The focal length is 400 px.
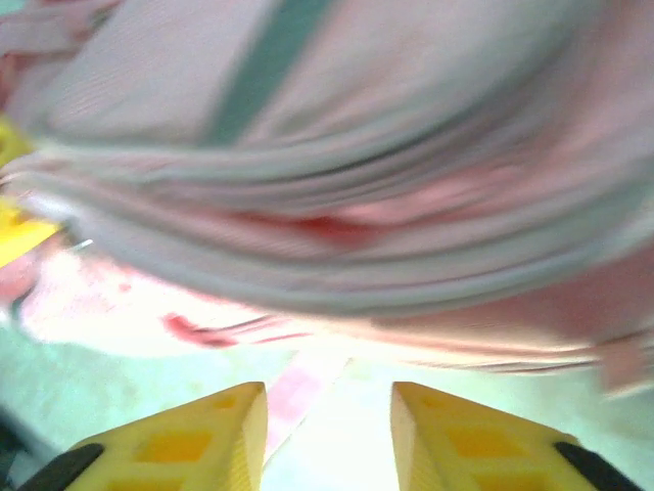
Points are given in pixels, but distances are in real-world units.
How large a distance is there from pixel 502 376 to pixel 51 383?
317 millimetres

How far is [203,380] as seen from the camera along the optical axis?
25.2 cm

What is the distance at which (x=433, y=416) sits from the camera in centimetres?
7.3

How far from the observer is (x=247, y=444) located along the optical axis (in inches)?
2.89

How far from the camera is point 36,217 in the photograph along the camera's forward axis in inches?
5.82

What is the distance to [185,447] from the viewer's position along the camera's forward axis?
0.234ft

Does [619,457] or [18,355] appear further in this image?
[18,355]

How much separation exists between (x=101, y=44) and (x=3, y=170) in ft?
0.20

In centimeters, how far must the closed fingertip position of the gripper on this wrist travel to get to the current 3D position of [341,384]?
13.1

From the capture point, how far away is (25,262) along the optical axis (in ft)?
0.58

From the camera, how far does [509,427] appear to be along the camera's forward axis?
70 mm

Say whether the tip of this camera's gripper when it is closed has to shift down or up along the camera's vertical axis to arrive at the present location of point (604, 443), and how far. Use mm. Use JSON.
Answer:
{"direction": "down", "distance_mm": 48}

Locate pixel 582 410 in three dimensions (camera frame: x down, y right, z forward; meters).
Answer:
(0.071, 0.113, 0.176)

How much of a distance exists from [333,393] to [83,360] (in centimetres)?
19.9

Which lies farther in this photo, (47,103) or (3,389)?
(3,389)

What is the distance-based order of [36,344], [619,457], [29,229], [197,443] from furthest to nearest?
1. [36,344]
2. [619,457]
3. [29,229]
4. [197,443]

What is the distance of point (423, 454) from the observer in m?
0.07

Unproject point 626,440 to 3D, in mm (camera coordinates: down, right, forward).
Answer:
(81, 127, 169)

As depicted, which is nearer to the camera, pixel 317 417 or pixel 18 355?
pixel 317 417

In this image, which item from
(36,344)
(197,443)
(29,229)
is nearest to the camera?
(197,443)

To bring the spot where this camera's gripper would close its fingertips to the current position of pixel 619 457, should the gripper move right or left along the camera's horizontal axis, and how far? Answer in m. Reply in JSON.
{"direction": "right", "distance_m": 0.123}

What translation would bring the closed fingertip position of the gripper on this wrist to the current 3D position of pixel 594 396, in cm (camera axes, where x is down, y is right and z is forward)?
(2.9, 11.7, 8.2)

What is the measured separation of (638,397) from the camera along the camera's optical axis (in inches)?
6.67

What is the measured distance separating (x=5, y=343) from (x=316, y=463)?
0.947 ft

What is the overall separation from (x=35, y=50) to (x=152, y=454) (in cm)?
23.2

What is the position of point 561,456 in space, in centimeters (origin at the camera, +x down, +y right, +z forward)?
(3.1, 3.6, 6.0)

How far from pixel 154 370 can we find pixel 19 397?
139 mm
